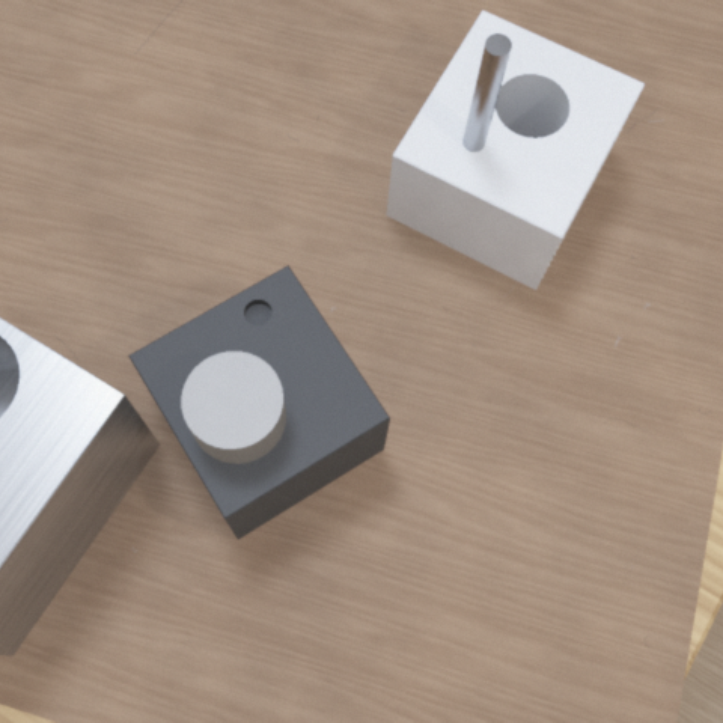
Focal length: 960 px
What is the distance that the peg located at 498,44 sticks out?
5.8 centimetres.
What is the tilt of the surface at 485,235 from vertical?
0 degrees.
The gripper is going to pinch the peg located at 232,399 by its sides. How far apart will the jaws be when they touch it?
3.3 centimetres.
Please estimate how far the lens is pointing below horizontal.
71 degrees.
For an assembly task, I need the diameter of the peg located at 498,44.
0.9 centimetres.
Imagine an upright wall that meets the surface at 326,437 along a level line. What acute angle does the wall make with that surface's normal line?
0 degrees.
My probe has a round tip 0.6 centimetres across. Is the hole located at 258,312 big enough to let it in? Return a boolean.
True
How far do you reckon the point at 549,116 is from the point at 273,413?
17.7 centimetres.
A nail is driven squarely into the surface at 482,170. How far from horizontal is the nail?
90 degrees.
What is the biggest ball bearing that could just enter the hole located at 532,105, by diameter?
2.9 centimetres.
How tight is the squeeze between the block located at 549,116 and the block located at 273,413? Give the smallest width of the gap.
5.9 centimetres.
